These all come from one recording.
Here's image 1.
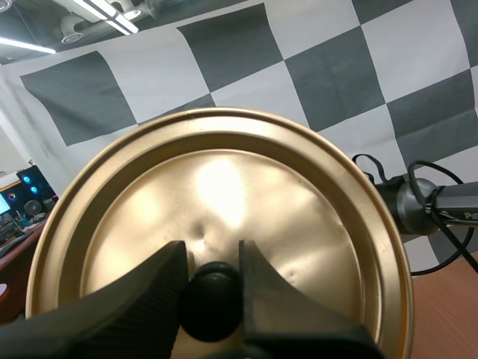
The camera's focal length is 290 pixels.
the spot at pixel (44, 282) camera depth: 5.5 inches
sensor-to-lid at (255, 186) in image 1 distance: 6.1 inches
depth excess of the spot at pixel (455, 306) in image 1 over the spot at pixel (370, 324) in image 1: 17.9 inches
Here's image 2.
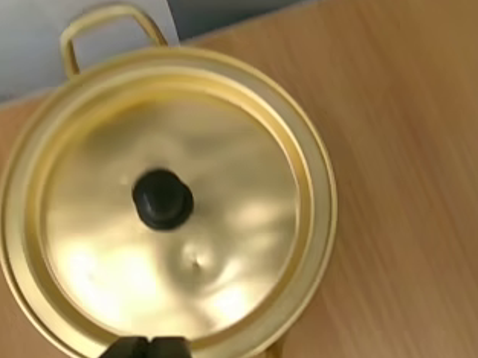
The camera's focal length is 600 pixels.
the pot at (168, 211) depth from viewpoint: 10.8 inches
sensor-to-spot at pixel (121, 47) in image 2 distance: 15.6 inches
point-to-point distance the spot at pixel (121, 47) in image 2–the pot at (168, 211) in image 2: 6.5 inches
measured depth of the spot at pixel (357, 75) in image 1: 22.5 inches
